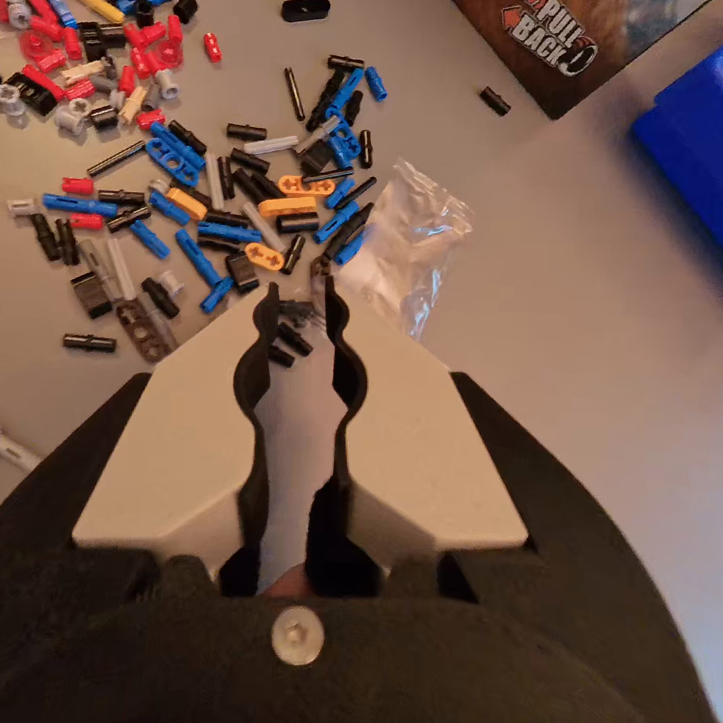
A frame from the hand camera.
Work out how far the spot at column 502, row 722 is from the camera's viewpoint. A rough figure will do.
5 cm.
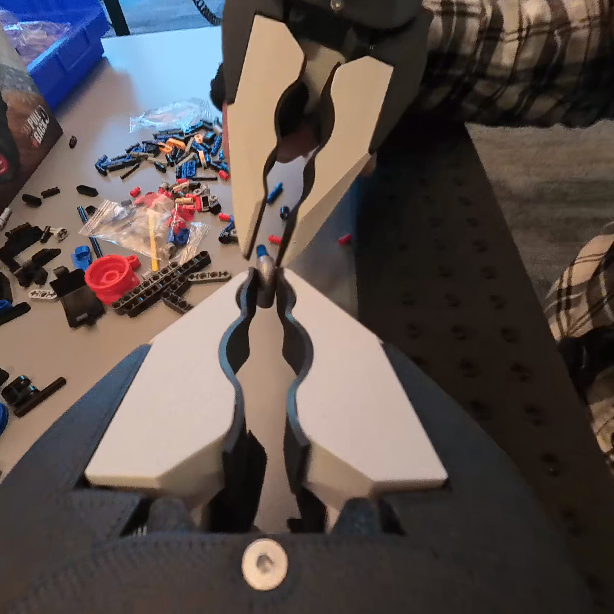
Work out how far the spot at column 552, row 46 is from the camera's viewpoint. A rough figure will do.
28 cm.
